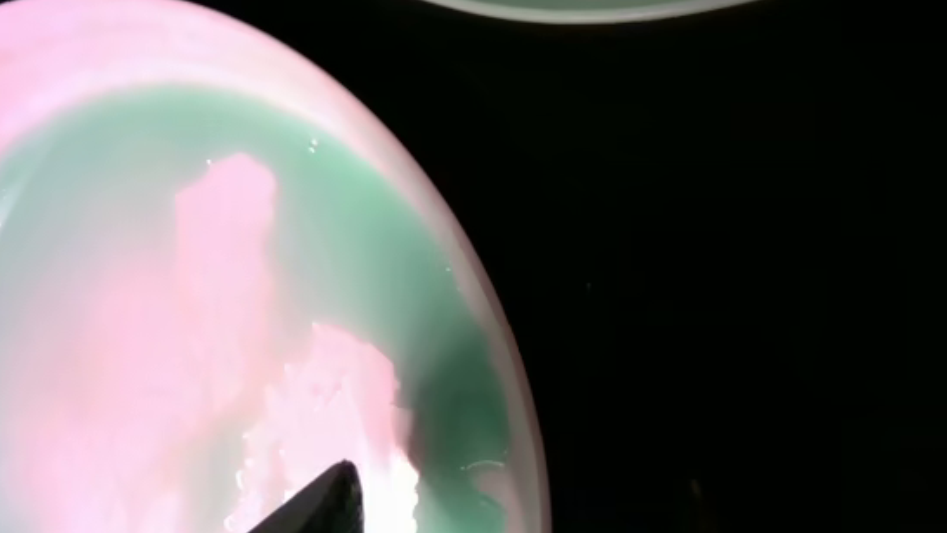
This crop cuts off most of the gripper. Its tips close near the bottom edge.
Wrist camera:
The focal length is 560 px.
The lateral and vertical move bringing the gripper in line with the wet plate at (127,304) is 3.4 in to the left and 0.7 in up.
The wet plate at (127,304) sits 5.0 in from the camera.
